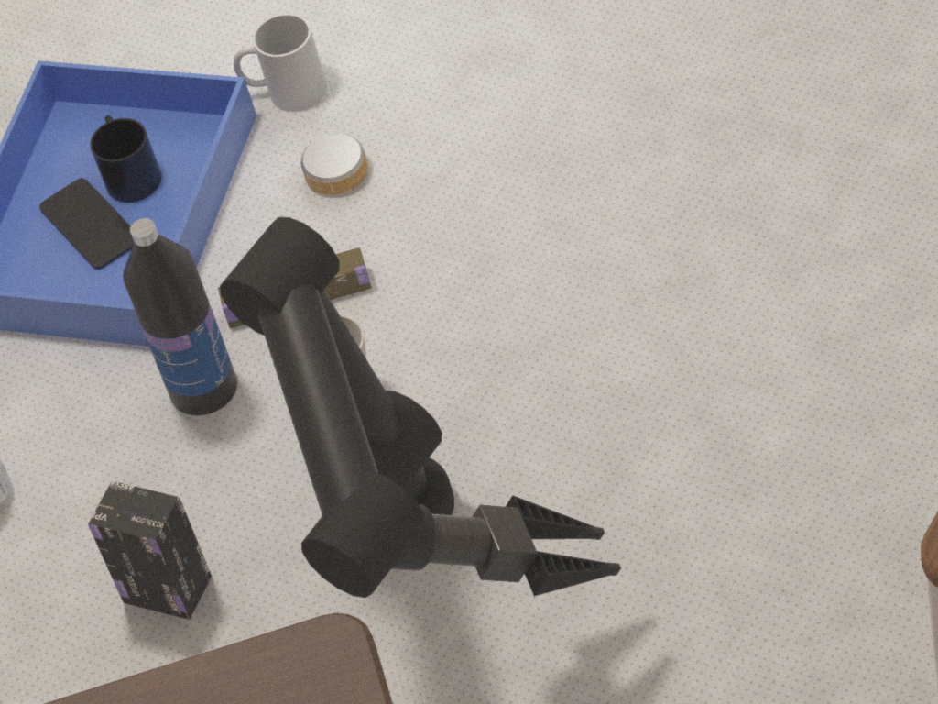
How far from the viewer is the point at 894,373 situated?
150.10 inches

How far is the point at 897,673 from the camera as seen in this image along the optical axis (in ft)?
11.657

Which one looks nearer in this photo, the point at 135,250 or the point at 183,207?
the point at 135,250

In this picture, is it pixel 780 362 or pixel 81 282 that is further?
pixel 81 282

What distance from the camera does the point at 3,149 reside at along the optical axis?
13.767 feet

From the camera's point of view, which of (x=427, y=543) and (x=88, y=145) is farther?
(x=88, y=145)

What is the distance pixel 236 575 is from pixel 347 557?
18.49 inches

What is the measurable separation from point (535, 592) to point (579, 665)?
180 millimetres

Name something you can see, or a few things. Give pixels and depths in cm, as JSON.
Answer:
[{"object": "can", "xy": [334, 164], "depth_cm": 413.2}, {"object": "bottle", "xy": [178, 322], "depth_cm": 381.4}]

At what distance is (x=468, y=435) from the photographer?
386.3 centimetres

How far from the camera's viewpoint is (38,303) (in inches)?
158.56

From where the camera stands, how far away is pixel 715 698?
3.573 metres

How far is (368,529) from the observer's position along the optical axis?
3364mm

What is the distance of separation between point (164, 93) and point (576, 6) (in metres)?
0.568

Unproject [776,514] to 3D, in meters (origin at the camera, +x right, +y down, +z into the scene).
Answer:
(0.360, 0.191, 3.714)

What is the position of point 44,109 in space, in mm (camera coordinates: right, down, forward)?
(-577, -329, 4306)

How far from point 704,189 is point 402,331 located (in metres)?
0.430

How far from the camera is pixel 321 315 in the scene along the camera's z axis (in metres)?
3.500
